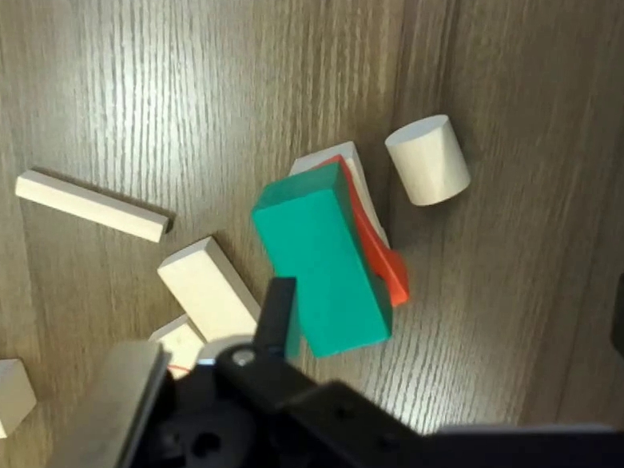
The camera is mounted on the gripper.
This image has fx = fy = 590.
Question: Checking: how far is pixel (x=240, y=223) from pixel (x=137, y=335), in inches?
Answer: Just about 3.6 inches.

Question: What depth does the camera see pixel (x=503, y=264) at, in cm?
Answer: Approximately 29.3 centimetres.

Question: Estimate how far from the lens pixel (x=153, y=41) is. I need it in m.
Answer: Somewhere near 0.266 metres.

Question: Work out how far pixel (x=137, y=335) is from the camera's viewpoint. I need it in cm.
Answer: I'd say 33.0 centimetres.

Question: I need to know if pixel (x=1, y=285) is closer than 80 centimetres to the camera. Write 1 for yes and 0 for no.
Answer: 1

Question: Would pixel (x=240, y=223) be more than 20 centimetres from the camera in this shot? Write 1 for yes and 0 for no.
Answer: 1

